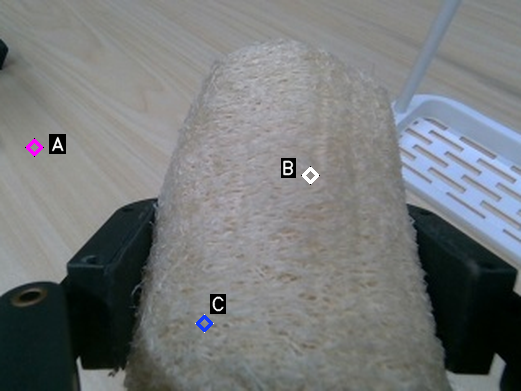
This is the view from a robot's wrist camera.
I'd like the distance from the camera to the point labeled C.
approx. 0.058 m
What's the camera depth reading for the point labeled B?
approx. 0.072 m
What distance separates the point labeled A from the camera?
approx. 0.213 m
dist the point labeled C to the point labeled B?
approx. 0.035 m
